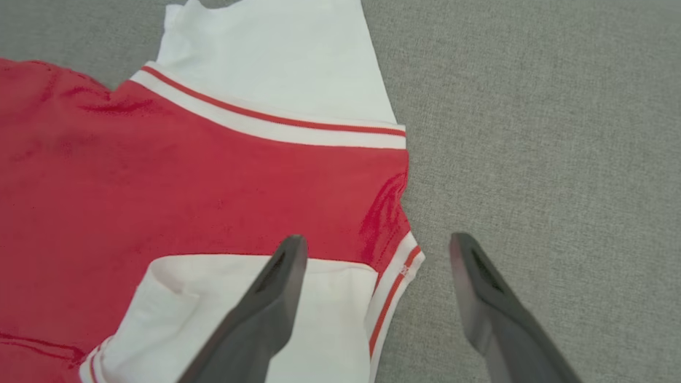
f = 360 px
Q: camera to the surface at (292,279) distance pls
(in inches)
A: 3.5 in
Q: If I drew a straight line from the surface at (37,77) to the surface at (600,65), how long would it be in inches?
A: 14.4 in
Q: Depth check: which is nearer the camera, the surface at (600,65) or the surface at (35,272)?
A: the surface at (35,272)
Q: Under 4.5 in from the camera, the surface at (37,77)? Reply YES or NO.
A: NO
